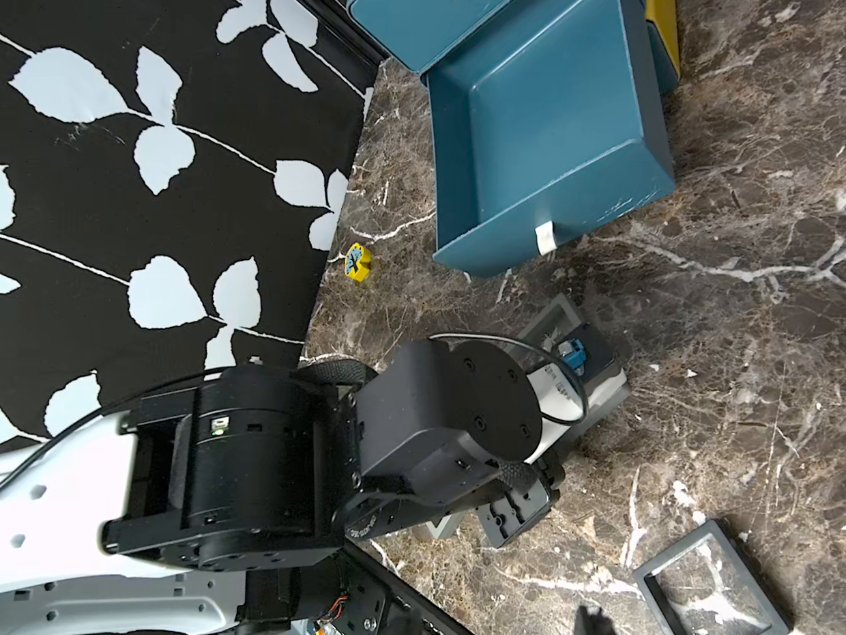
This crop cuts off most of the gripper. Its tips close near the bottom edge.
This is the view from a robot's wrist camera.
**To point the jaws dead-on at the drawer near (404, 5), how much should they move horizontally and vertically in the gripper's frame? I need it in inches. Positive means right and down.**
-2.8, -6.5

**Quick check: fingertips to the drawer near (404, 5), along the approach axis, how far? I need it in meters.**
0.369

